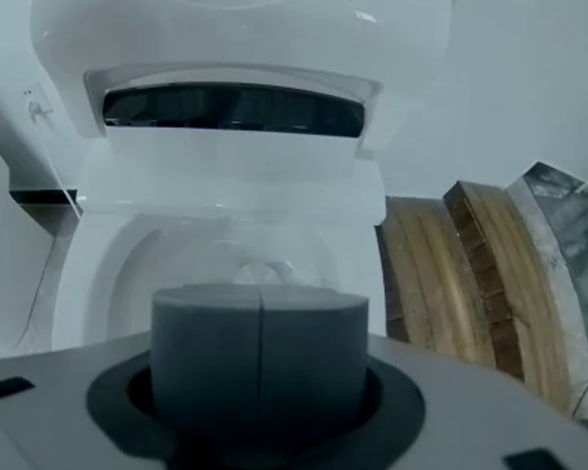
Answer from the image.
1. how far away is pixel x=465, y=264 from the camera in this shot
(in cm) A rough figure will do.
70cm
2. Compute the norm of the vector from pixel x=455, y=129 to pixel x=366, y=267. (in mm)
539mm
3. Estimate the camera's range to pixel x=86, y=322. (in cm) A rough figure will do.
18cm
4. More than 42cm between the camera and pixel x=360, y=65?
No
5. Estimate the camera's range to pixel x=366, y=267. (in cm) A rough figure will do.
28cm
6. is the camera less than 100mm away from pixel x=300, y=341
Yes
